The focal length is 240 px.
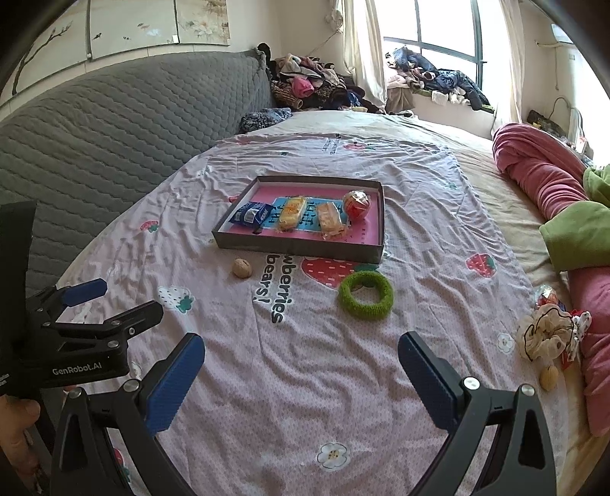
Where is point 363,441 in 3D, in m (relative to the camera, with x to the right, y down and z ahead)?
(0.061, 0.174, 0.180)

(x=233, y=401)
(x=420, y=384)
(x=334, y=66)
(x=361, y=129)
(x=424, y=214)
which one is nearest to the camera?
(x=420, y=384)

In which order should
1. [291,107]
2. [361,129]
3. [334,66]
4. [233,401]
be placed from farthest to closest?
[334,66], [291,107], [361,129], [233,401]

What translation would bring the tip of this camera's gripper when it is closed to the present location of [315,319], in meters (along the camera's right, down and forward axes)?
(0.015, 0.031, 0.168)

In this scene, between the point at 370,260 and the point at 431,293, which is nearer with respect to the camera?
the point at 431,293

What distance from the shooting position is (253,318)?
30.6cm

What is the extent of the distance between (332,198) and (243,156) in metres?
0.440

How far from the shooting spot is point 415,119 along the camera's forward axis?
1.226 meters

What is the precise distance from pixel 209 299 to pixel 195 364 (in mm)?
256

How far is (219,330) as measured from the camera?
0.295 meters

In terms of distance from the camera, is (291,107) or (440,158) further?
(291,107)

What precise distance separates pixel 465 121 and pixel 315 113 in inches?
78.50

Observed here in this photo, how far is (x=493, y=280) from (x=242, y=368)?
0.413m

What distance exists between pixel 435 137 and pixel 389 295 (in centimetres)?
111.7

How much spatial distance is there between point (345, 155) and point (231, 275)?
521 mm

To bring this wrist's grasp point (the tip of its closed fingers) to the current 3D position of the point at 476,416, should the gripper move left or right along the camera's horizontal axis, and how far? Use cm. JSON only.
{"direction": "right", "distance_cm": 5.3}

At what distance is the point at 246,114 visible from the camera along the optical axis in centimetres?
120.5

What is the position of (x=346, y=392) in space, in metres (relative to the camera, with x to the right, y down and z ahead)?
(0.047, 0.134, 0.223)

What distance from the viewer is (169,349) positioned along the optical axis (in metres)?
0.272

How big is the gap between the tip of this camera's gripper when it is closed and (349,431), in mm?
150

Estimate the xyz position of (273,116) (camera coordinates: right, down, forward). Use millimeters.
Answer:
(-176, -909, 1205)

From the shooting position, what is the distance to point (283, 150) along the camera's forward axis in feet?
2.465

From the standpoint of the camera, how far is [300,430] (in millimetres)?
195

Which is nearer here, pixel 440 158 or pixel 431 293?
pixel 431 293

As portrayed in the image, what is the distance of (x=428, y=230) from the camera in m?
0.404

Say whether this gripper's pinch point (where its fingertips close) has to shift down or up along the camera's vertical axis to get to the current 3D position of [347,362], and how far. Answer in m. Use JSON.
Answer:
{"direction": "down", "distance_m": 0.072}

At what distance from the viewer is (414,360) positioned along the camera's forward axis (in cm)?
9.1
